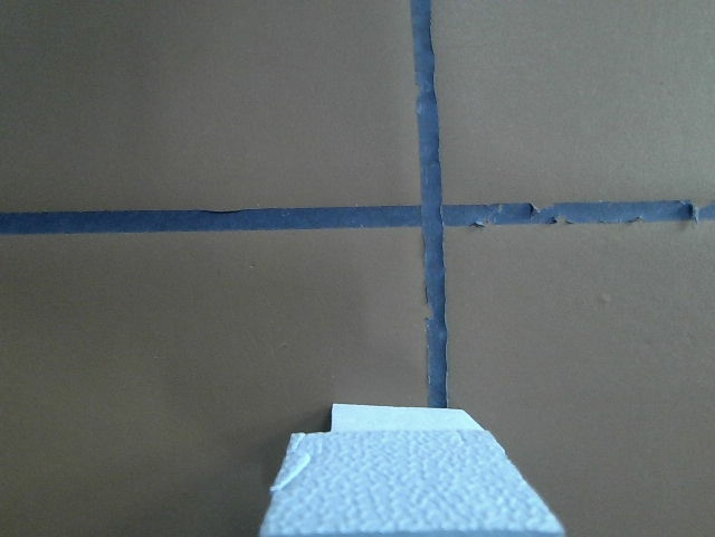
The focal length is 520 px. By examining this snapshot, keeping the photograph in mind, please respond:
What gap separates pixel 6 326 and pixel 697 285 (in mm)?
318

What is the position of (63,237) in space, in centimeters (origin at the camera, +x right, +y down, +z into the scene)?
(-13.2, -1.5, 23.2)

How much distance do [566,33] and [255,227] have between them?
17.6 cm

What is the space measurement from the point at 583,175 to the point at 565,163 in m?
0.010

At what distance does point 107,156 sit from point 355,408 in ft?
0.522

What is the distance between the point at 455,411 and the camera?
234 millimetres

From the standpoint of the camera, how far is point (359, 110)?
0.797 ft

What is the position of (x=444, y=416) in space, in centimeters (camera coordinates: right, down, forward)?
(3.7, 6.3, 22.4)

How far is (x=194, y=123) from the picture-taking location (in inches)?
9.37

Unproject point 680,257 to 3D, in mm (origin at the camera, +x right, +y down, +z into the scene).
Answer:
(154, -7, 248)

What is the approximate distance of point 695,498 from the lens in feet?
0.793

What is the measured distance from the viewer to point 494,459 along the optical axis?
0.472 feet

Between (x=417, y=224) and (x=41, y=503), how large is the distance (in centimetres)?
20.6

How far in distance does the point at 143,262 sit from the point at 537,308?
0.182 m

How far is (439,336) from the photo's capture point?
0.785 feet

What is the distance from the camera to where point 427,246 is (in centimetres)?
24.1

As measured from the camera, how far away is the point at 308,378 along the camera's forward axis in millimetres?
235

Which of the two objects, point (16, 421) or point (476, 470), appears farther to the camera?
point (16, 421)

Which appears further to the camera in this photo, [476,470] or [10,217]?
[10,217]

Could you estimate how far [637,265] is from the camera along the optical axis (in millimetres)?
247
